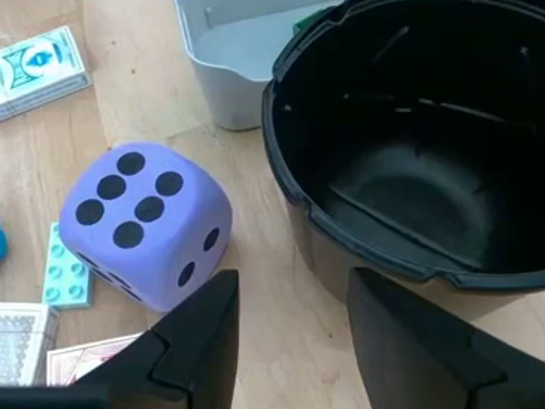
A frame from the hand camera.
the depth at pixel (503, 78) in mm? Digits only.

295

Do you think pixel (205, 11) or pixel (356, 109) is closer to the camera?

pixel (356, 109)

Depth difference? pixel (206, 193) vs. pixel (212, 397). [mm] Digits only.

210

